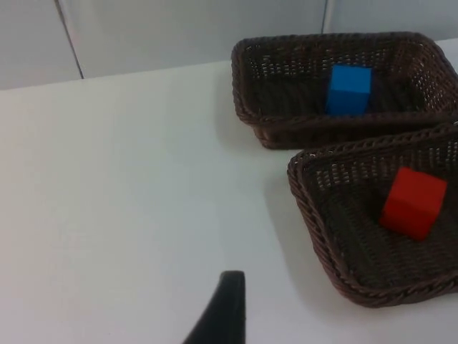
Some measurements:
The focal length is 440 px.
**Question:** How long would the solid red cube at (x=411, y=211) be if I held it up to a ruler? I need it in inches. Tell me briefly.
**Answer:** Around 2.7 inches, longest side.

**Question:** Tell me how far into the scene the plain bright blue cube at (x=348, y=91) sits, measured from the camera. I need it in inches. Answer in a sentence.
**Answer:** I'd estimate 22.0 inches.

